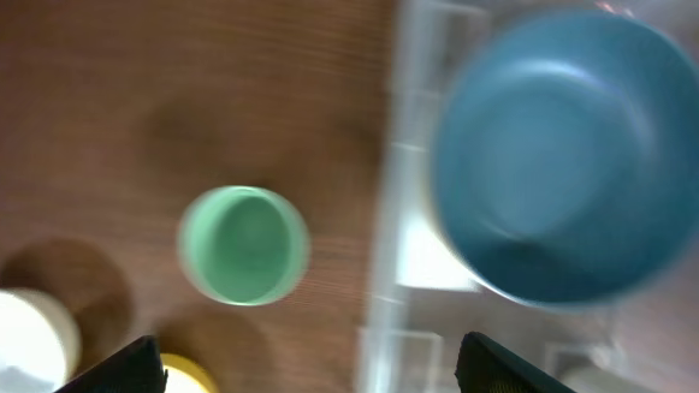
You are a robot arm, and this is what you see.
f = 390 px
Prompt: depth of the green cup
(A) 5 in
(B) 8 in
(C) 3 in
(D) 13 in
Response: (D) 13 in

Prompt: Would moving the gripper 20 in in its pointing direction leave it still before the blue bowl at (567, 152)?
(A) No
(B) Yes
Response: (A) No

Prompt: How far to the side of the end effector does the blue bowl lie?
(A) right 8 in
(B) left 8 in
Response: (A) right 8 in

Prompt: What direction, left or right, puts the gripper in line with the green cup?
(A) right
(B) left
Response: (B) left

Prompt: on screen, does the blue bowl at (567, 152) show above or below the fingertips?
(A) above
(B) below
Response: (A) above

